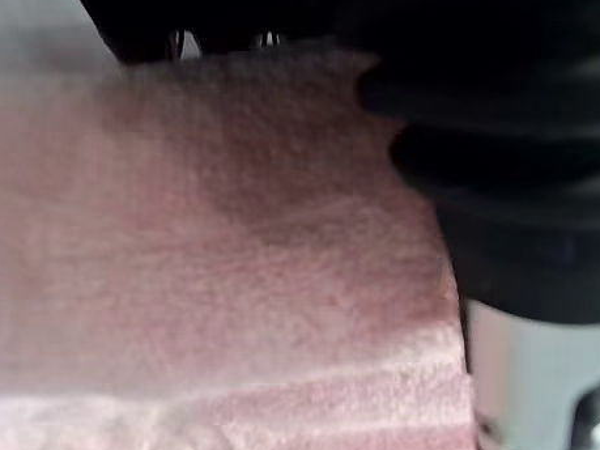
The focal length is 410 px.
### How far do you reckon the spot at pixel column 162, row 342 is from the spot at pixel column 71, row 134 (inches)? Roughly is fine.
Around 2 in.

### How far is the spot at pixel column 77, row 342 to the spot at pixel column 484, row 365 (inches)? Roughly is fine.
~4 in

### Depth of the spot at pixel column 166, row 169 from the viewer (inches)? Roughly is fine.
The spot at pixel column 166, row 169 sits about 4 in away.

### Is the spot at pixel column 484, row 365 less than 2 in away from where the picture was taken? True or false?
False.

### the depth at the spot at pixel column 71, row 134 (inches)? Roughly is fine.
It's 4 in away.

